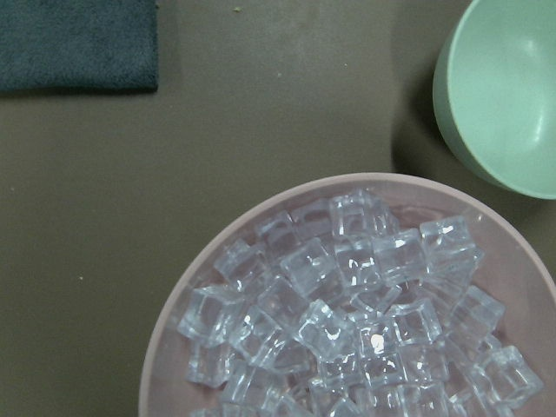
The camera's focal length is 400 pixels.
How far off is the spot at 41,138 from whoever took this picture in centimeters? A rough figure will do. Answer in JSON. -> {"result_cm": 25}
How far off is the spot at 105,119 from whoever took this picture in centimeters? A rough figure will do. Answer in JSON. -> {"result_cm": 25}
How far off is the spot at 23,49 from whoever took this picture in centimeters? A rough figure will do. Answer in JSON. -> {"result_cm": 24}
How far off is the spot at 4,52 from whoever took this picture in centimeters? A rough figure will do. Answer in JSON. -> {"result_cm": 23}
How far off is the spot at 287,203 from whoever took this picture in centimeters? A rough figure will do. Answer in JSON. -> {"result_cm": 18}
